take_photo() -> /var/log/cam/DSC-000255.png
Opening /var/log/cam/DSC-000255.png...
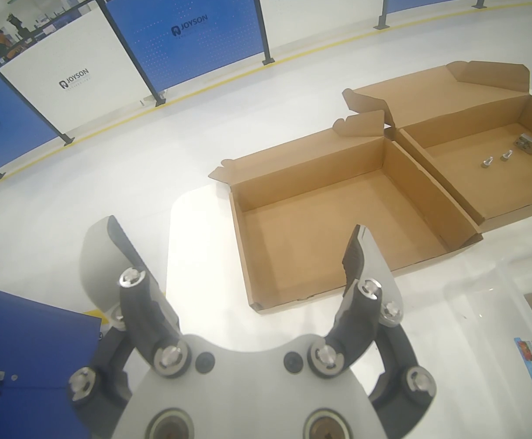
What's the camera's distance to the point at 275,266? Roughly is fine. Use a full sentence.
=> The distance from the camera to the point at 275,266 is 365 millimetres.
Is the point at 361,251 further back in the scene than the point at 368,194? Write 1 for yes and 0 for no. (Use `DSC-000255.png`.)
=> 0
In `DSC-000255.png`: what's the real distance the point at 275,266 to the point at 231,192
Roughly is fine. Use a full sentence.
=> Taking depth into account, the point at 275,266 and the point at 231,192 are 158 millimetres apart.
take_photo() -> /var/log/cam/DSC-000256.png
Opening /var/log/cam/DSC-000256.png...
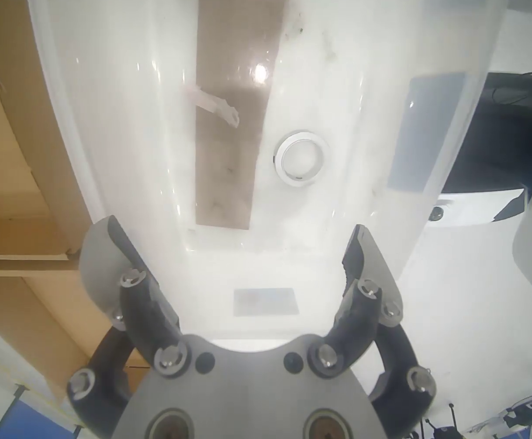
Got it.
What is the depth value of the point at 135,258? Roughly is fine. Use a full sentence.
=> Measured from the camera, the point at 135,258 is 88 millimetres away.
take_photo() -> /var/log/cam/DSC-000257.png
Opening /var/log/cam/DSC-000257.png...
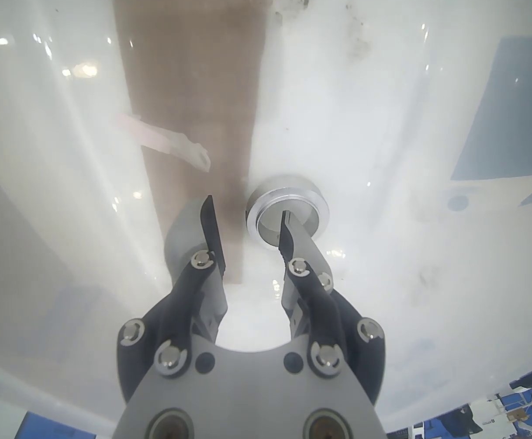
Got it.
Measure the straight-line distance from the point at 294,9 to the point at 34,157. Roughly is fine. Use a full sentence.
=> The distance separating the point at 294,9 and the point at 34,157 is roughly 161 millimetres.
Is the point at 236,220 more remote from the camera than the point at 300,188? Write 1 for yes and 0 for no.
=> 1
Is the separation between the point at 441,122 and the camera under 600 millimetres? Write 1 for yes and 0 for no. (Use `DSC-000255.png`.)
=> 1
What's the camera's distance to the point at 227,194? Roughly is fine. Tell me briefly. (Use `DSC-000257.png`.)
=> The scene depth at the point at 227,194 is 130 millimetres.
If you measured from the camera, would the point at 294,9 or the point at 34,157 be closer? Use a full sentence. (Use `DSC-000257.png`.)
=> Between the point at 294,9 and the point at 34,157, the lens is nearest to the point at 294,9.
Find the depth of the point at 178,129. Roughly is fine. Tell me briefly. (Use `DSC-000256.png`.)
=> The scene depth at the point at 178,129 is 181 millimetres.
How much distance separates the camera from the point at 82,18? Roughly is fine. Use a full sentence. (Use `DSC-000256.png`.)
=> The distance between the lens and the point at 82,18 is 135 millimetres.
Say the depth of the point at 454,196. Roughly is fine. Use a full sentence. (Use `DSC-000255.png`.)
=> From the lens, the point at 454,196 is about 308 millimetres away.
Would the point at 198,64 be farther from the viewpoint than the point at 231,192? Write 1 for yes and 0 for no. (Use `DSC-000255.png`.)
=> 1
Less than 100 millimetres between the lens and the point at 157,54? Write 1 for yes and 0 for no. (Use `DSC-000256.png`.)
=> 0
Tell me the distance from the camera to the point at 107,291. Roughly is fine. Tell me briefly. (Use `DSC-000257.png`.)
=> The depth of the point at 107,291 is 190 millimetres.
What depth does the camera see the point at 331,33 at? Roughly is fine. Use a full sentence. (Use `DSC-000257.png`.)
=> Seen from the camera, the point at 331,33 lies at a depth of 84 millimetres.
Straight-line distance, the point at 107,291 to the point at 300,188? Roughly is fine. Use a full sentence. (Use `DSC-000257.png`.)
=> A straight line from the point at 107,291 to the point at 300,188 would be 207 millimetres long.
